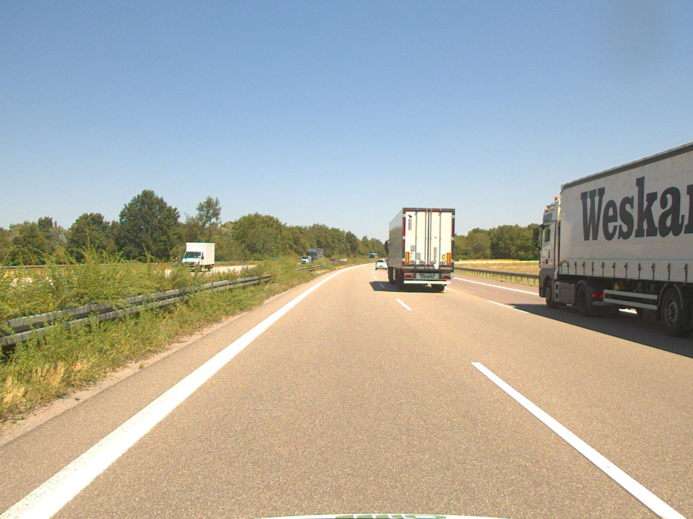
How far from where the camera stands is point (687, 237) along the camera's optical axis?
14.9 meters

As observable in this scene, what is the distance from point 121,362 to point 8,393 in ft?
10.5

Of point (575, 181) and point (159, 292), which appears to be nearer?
point (159, 292)

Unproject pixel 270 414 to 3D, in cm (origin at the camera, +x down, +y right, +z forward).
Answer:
(147, -76, 696)

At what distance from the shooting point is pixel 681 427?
6.50 meters

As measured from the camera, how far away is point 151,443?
5797mm

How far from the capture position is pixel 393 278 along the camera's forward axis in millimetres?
44398

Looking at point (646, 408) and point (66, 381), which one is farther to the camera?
point (66, 381)

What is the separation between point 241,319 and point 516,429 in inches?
458

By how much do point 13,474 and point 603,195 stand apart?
1793 cm

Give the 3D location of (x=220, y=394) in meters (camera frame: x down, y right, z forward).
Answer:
(1.43, -1.40, 7.80)

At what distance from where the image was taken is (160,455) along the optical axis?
5488 millimetres

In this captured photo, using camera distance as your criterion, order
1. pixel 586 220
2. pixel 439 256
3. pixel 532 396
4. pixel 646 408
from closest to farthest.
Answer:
pixel 646 408
pixel 532 396
pixel 586 220
pixel 439 256

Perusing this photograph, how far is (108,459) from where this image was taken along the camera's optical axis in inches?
209

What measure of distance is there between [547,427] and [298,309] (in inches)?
590

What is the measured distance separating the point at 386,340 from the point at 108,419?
729cm

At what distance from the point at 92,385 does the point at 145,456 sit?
3201mm

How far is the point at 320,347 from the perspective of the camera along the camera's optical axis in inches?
482

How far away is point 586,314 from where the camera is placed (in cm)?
2099

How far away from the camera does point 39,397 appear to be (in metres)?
7.21

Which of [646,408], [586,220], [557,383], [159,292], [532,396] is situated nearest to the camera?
[646,408]

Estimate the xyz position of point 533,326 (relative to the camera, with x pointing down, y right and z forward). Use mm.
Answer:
(1534, 4508, 16781)

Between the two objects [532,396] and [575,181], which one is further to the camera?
[575,181]
